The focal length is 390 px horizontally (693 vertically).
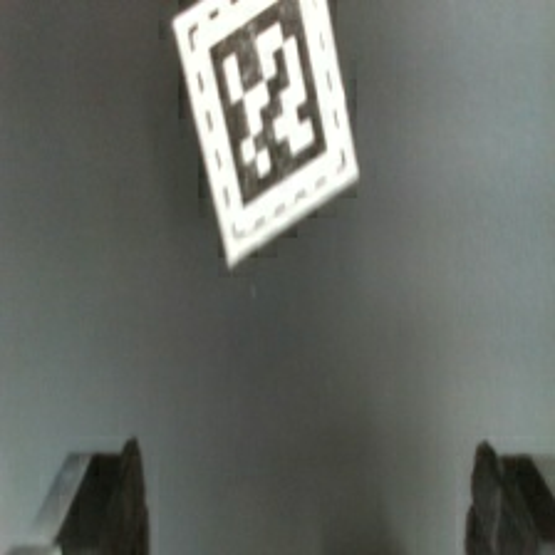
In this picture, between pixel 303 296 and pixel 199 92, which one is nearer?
pixel 199 92

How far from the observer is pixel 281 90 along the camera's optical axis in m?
0.085

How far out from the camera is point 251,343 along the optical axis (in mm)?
122

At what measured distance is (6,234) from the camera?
0.382ft

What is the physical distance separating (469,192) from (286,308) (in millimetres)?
59

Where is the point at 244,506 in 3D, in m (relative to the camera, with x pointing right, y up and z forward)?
(-0.012, -0.043, 0.128)

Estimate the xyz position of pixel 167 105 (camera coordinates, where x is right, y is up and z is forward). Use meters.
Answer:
(-0.033, 0.027, 0.113)

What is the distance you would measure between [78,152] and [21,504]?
0.068 m

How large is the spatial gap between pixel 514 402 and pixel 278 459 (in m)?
0.077

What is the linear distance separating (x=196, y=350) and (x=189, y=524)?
0.034 m

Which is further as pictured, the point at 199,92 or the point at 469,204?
the point at 469,204

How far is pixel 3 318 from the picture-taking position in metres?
0.119

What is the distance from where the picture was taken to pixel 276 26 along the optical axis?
0.083 m

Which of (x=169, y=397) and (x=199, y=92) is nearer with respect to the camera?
(x=199, y=92)

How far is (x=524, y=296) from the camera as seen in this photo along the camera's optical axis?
0.123 m

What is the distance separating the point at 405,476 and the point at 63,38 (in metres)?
0.128

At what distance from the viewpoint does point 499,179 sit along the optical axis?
11.8cm

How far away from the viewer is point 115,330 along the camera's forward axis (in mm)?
121

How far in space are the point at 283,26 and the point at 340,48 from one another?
0.113 feet

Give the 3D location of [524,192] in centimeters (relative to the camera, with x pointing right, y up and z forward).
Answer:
(7.3, 1.4, 11.9)

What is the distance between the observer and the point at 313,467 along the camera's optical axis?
0.418 ft
